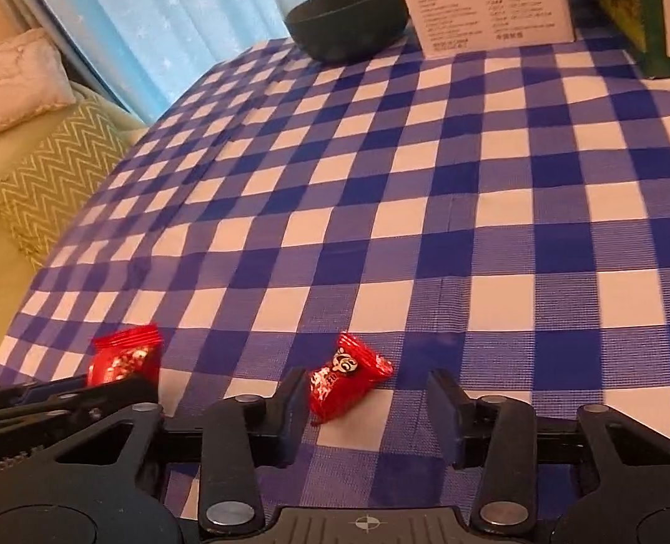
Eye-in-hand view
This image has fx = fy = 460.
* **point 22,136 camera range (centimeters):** 99.5
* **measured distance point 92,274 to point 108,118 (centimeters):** 97.8
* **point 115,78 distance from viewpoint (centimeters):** 117.8
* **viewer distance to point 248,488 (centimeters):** 6.4
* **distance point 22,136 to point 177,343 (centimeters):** 111.8
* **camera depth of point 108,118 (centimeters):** 112.8
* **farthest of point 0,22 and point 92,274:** point 0,22
